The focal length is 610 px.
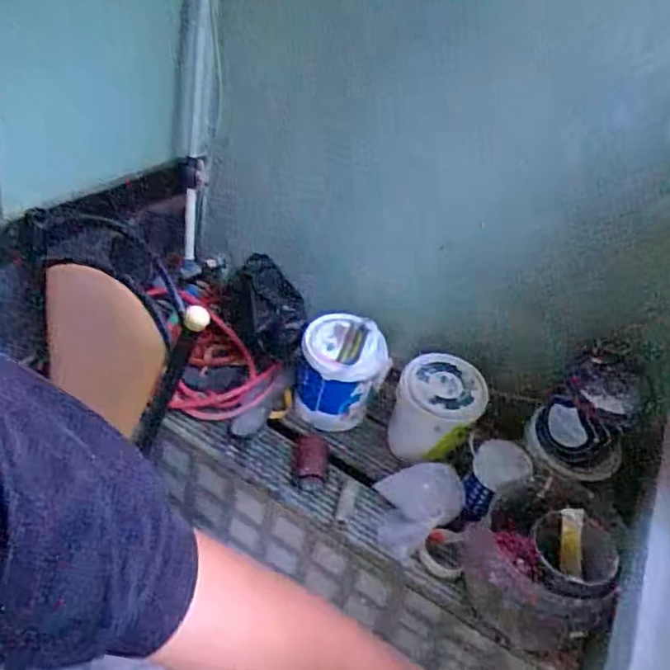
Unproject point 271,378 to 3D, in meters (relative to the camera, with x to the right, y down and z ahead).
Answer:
(-0.138, 0.094, 1.325)

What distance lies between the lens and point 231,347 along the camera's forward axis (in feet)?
4.421

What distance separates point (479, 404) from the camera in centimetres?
119.8

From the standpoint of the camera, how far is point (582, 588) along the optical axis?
3.255ft

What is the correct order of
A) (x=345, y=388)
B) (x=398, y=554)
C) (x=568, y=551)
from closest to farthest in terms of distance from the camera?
(x=568, y=551) → (x=398, y=554) → (x=345, y=388)

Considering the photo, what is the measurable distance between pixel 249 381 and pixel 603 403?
0.705 metres

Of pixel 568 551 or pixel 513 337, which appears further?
pixel 513 337

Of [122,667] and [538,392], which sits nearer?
[538,392]

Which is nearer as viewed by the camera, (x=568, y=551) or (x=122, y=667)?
(x=568, y=551)

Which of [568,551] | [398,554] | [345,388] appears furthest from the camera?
[345,388]

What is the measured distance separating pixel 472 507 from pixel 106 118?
3.722 ft

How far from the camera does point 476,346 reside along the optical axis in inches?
50.59

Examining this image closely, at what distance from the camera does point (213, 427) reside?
126.4 centimetres

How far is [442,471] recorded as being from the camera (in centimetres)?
121.3

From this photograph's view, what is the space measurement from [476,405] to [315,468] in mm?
344

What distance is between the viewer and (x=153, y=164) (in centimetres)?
138.8

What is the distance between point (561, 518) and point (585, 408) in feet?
0.656

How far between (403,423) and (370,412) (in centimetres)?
15.4

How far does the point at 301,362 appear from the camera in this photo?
129.9 centimetres

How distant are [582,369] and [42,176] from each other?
131.1 cm

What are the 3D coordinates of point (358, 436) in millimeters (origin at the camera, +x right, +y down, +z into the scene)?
(50, 218, 1308)

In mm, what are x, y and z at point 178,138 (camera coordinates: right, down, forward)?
(-334, -420, 1309)

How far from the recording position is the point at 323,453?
4.141 feet
